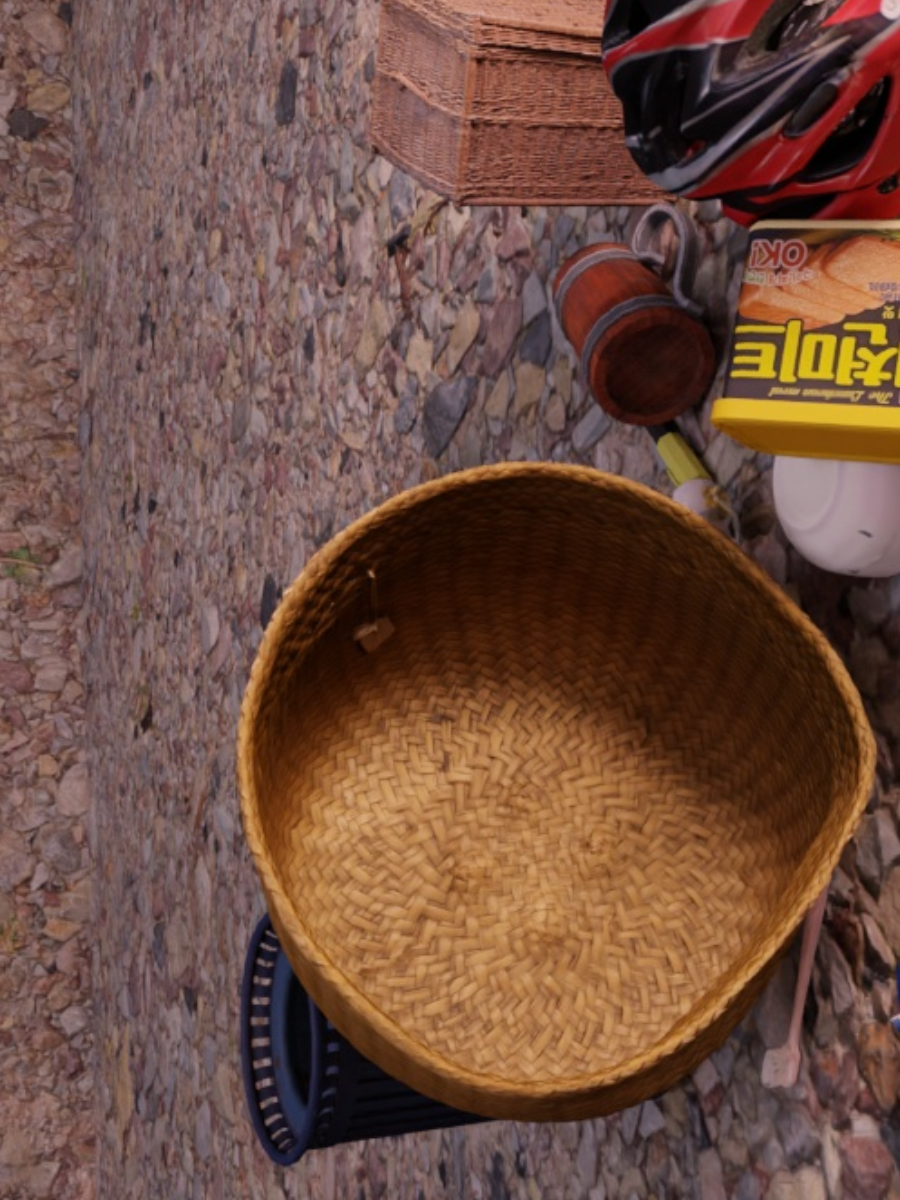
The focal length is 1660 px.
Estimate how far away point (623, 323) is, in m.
1.006
